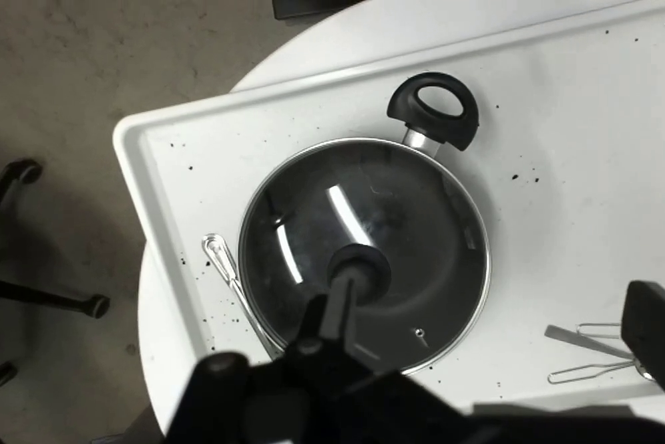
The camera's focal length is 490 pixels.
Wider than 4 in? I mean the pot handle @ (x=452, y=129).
no
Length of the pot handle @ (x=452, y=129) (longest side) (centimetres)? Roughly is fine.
8 cm
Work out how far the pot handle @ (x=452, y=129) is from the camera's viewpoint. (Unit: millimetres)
436 mm
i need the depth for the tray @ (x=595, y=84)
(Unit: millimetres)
516 mm
